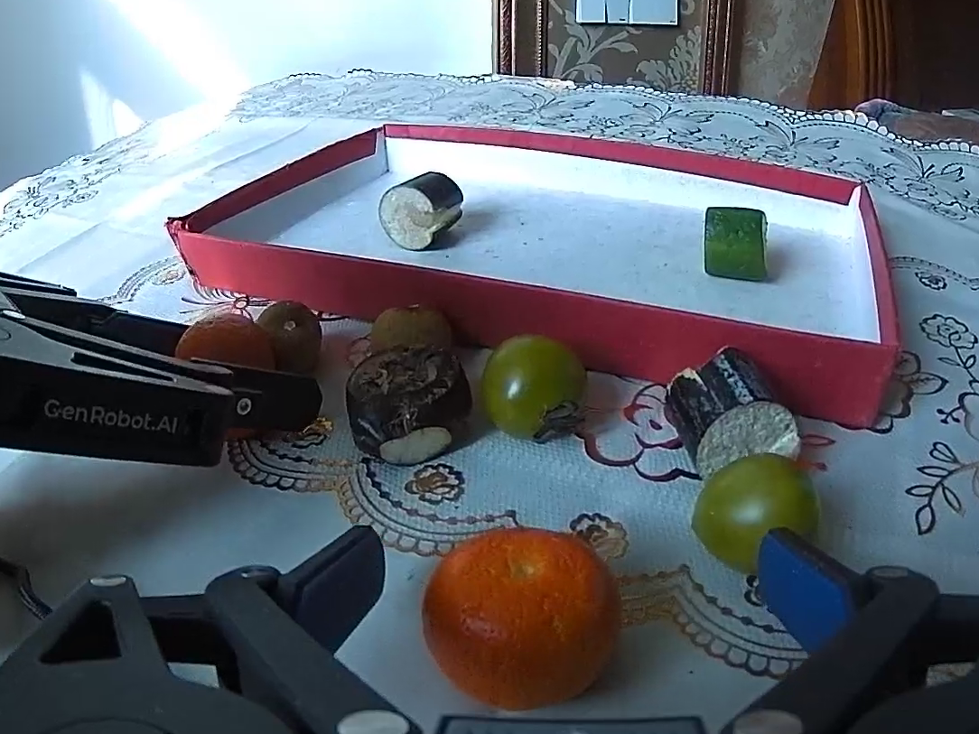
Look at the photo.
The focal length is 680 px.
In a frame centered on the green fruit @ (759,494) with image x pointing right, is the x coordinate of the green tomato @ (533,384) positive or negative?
Negative.

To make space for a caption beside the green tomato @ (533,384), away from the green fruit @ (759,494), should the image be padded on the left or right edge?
Left.

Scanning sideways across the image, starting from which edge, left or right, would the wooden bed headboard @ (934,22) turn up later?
Left.

